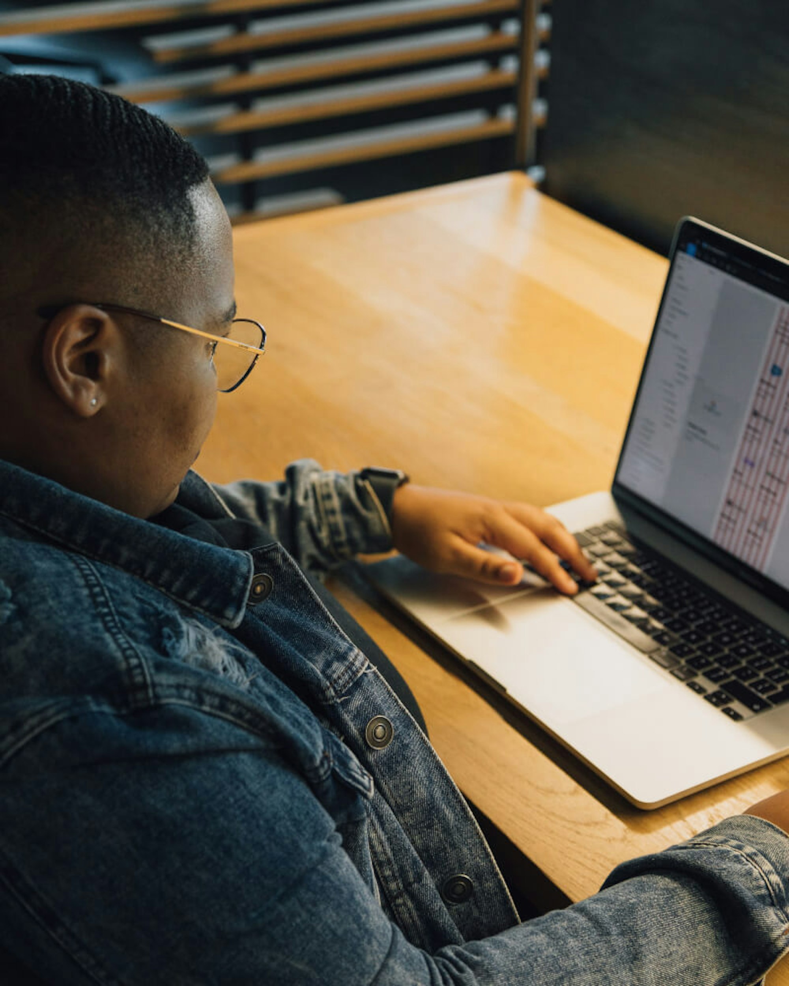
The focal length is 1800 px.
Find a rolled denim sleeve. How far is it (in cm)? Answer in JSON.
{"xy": [314, 514], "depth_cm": 122.7}
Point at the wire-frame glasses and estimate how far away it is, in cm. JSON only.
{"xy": [225, 347], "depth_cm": 99.9}
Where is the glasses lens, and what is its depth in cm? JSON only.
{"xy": [236, 355], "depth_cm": 102.2}
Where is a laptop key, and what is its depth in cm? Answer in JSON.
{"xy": [616, 622], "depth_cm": 116.3}
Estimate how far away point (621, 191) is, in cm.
171.6
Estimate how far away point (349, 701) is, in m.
1.01
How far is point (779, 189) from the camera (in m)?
1.47
